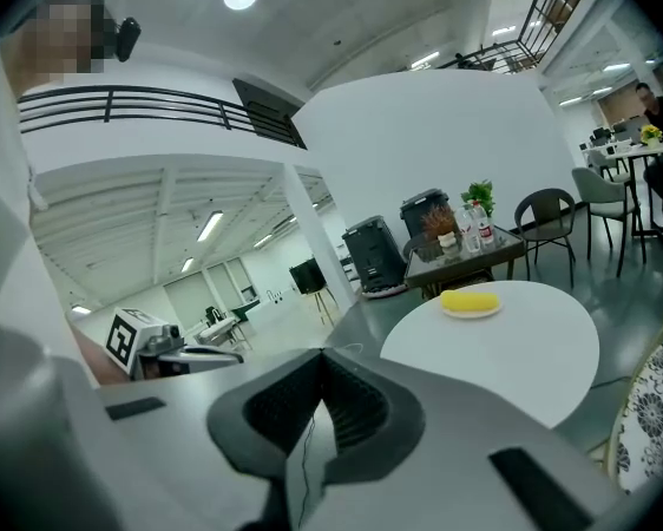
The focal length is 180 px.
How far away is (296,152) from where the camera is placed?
2847 mm

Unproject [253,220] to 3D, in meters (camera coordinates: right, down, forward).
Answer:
(-2.109, -1.228, 4.471)

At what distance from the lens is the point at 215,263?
196.72 inches

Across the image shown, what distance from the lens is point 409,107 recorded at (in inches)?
78.33

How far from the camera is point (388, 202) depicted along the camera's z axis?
2.60 m

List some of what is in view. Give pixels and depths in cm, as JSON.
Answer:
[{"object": "small white plate", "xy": [468, 314], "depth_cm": 39.4}]

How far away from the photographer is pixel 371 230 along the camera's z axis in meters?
2.27

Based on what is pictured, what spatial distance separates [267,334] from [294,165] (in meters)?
3.37

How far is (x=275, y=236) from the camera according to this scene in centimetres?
526.9

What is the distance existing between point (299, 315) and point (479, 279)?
3497mm

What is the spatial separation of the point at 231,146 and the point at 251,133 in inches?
23.14

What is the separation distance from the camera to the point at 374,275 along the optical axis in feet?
7.94

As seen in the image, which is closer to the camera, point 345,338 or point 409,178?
point 345,338

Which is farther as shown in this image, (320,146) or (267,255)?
(267,255)

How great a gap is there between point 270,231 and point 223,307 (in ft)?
9.18

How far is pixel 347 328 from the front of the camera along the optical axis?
2.14 m

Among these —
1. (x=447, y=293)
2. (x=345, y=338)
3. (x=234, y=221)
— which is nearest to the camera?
(x=447, y=293)

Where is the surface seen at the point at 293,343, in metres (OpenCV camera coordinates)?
(-0.601, 1.248, 2.654)
